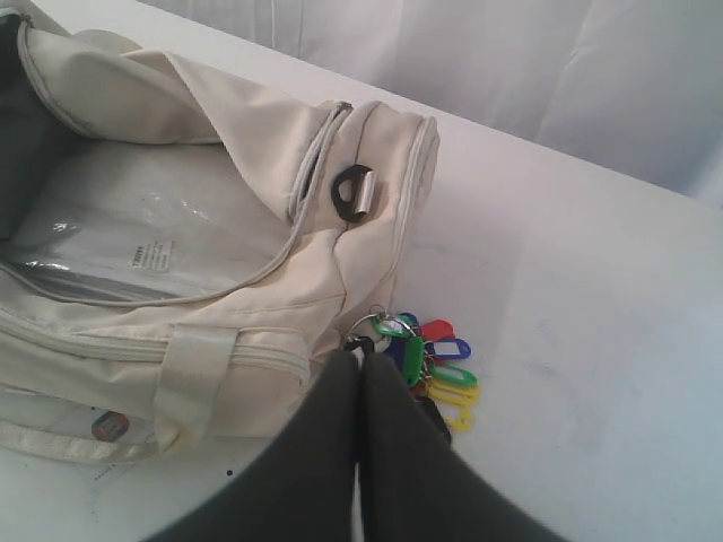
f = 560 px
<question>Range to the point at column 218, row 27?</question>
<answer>0.974m.</answer>
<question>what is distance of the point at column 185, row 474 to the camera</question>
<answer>0.446m.</answer>
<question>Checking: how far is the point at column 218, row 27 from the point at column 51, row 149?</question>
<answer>0.570m.</answer>
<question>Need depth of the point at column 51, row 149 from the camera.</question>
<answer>0.489m.</answer>
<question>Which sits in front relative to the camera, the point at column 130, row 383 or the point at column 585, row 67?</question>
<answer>The point at column 130, row 383.</answer>
